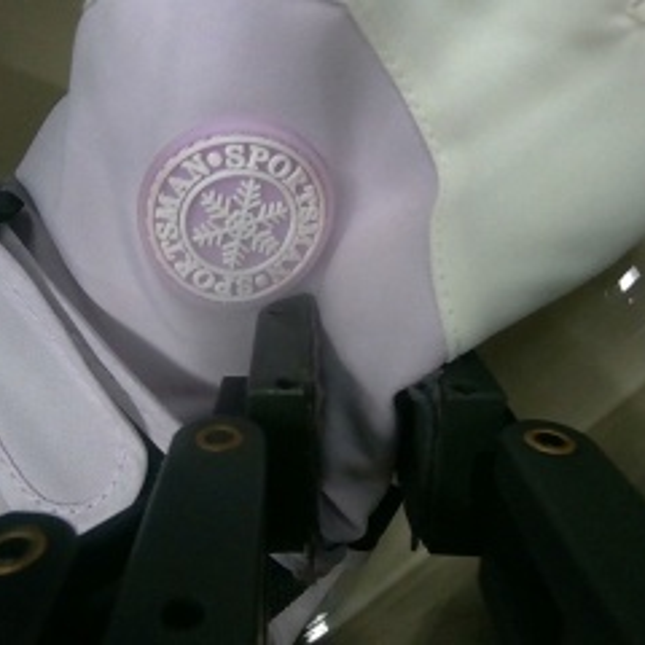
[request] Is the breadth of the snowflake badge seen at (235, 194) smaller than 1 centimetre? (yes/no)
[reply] no
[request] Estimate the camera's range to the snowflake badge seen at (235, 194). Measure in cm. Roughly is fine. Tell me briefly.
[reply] Looks like 8 centimetres.
